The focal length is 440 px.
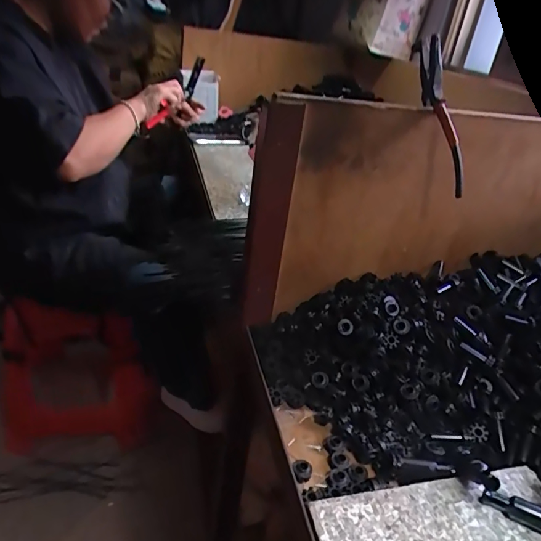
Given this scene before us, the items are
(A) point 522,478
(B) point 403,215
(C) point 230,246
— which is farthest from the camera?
(C) point 230,246

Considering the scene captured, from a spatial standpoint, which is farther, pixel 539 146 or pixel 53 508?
pixel 53 508

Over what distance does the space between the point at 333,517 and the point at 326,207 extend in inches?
12.32

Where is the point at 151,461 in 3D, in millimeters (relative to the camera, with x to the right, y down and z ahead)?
(-319, 511, 1188)

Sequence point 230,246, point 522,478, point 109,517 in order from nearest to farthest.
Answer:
point 522,478
point 230,246
point 109,517

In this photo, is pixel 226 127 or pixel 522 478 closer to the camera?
pixel 522 478

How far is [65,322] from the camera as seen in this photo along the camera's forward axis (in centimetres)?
111.4

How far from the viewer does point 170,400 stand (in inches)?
47.16

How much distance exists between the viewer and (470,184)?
552 millimetres

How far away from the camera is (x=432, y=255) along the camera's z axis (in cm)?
59.5

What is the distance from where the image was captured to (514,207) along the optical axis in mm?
598

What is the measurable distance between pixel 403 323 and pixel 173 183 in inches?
48.19

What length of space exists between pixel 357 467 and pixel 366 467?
10 mm

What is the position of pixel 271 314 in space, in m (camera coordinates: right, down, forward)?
(0.001, 0.057, 0.578)

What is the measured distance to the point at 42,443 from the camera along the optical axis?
1.230m

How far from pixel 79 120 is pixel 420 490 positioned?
2.428 feet

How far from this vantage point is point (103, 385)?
4.021 ft

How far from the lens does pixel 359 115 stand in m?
0.453

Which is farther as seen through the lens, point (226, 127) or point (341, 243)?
point (226, 127)

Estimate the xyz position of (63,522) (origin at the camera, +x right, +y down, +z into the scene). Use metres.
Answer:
(-0.510, 0.621, 1.092)

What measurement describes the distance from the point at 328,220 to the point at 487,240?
0.245 m

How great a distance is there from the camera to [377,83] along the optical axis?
59.25 inches

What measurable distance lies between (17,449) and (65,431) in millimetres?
133
